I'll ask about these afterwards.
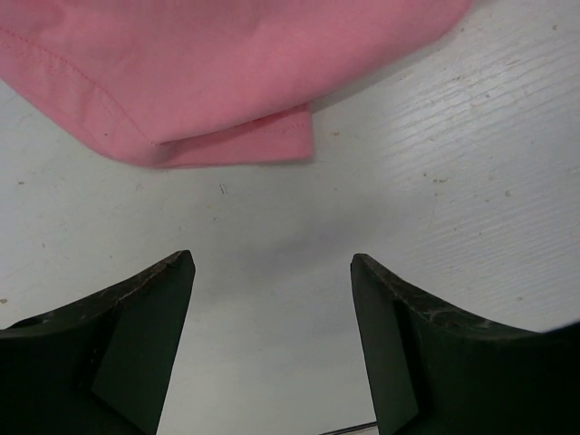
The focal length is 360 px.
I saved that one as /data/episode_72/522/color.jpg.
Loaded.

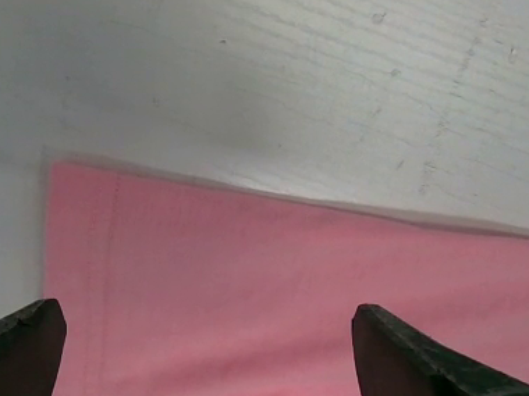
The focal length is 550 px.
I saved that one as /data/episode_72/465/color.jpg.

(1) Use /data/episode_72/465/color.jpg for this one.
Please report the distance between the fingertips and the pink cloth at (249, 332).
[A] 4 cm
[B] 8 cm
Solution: [B]
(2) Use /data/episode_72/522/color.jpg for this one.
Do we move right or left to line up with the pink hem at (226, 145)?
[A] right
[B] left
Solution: [B]
